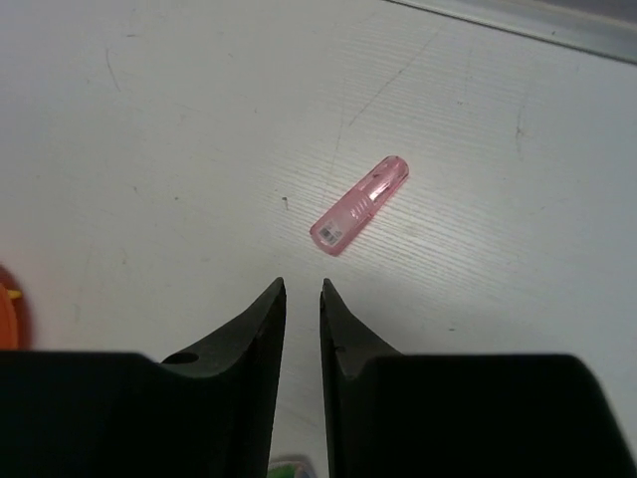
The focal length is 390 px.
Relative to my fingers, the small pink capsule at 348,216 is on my right.
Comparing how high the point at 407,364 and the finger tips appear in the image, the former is lower.
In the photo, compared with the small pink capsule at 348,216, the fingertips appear lower.
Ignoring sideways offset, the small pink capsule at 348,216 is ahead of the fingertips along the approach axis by 4.6 in.
